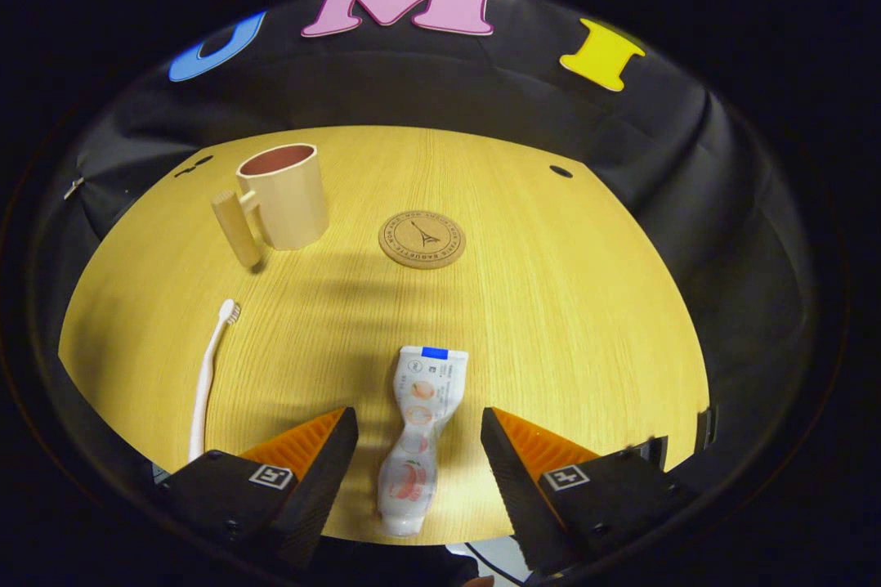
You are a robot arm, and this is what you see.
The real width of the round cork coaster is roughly 90 mm.
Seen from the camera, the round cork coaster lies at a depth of 269 mm.
